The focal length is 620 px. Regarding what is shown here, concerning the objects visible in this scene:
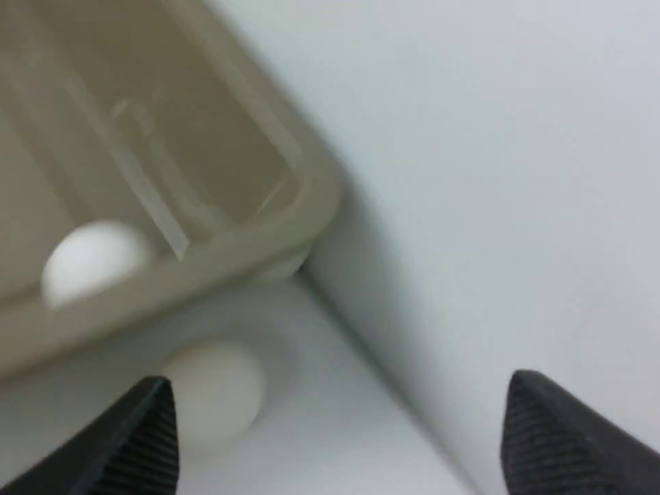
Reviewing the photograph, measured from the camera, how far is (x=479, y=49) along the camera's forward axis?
186mm

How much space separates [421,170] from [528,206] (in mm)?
42

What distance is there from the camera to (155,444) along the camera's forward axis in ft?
0.343

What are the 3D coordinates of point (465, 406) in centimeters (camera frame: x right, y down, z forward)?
(5.8, 6.9, 26.9)

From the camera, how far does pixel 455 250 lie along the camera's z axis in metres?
0.230

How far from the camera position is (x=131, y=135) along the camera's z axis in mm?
312

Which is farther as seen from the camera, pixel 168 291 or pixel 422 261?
pixel 422 261

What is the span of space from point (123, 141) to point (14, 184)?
5.6 centimetres

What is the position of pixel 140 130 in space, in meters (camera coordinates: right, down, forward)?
(-0.092, -0.057, 0.305)

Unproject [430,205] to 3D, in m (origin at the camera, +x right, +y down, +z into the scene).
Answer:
(0.037, -0.015, 0.230)

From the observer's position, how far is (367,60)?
0.220 metres

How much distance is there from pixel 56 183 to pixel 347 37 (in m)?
0.157

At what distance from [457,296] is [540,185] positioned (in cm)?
6.3

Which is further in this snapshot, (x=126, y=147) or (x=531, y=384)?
(x=126, y=147)

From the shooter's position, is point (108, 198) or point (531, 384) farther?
point (108, 198)

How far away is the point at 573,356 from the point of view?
0.212 meters

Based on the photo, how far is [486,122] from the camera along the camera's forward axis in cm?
19.6

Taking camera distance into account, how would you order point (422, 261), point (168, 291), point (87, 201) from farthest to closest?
1. point (87, 201)
2. point (422, 261)
3. point (168, 291)

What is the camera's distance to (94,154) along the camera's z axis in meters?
0.309

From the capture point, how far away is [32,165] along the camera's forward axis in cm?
29.5

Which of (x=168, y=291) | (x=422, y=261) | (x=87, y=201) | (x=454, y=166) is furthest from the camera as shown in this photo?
(x=87, y=201)

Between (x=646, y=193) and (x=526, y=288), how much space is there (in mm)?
56

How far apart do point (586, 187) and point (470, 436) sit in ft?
0.457
